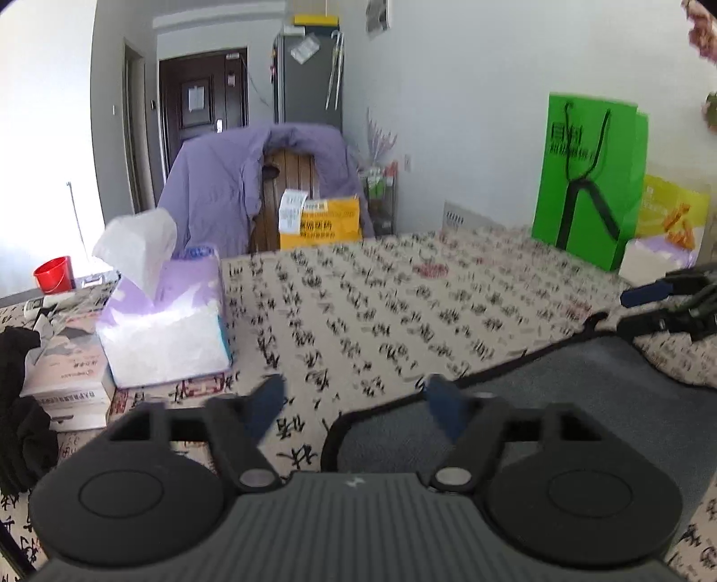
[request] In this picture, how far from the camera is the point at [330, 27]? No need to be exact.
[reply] Roughly 217 cm from the viewpoint.
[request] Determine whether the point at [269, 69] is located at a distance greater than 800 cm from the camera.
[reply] no
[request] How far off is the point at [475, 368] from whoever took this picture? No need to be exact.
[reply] 24 cm.
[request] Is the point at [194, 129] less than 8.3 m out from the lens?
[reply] yes
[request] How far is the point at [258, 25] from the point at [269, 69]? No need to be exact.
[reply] Around 69 cm.
